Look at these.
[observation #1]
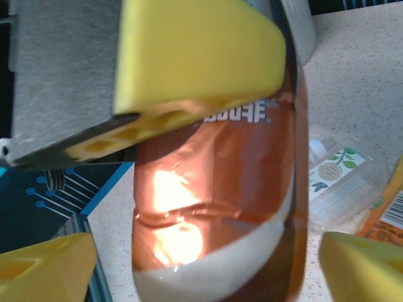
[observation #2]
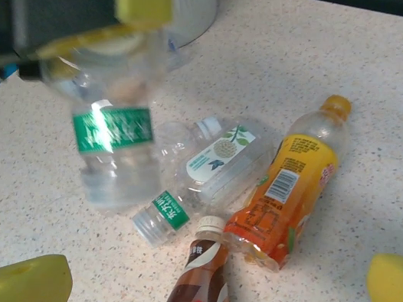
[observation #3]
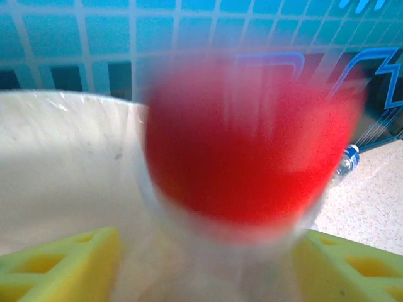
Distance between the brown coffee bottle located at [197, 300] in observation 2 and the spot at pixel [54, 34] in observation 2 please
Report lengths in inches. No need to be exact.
Looks like 8 in.

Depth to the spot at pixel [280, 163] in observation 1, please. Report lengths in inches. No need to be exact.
I'd say 3 in.

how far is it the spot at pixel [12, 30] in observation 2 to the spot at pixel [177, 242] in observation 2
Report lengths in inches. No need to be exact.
roughly 10 in

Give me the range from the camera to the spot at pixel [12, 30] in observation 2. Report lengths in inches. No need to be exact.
I'd estimate 4 in.

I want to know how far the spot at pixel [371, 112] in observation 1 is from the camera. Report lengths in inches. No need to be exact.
It's 13 in away.

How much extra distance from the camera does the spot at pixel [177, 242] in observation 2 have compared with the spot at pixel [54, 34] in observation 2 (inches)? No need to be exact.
My estimate is 8 in.

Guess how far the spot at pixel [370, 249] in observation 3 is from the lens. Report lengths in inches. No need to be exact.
I'd say 3 in.

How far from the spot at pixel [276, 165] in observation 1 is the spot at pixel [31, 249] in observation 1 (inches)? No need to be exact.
Looks like 3 in.

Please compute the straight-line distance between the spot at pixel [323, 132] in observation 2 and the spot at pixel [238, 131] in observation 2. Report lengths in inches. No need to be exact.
About 3 in, straight-line.

